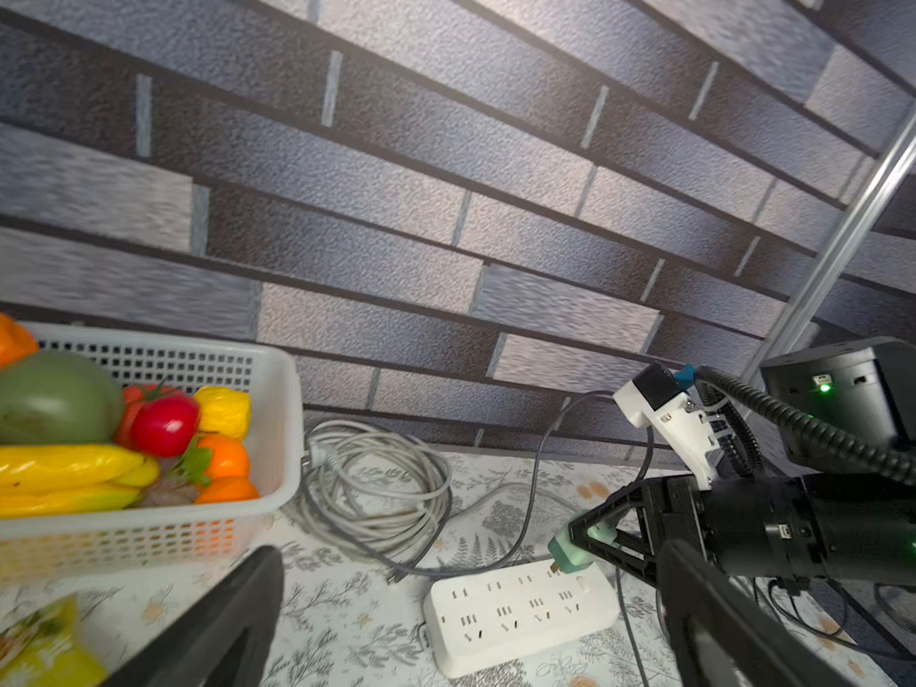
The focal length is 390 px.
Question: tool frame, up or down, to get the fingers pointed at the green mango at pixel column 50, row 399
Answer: down

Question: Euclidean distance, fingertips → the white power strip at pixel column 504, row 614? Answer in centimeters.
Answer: 37.1 cm

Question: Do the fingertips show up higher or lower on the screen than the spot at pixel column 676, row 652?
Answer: higher

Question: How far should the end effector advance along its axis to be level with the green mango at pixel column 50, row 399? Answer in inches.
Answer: 8.6 in

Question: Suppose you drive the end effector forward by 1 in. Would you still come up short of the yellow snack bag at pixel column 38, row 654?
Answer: yes

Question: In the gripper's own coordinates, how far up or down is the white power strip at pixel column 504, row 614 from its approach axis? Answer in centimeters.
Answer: down by 32.6 cm

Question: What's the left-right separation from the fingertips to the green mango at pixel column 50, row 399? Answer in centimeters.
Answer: left by 36.4 cm

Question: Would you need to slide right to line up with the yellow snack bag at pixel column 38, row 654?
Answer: no

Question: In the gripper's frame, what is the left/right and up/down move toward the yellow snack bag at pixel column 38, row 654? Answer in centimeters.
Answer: left by 28.0 cm; down by 19.7 cm

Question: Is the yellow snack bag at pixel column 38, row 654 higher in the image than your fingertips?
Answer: no

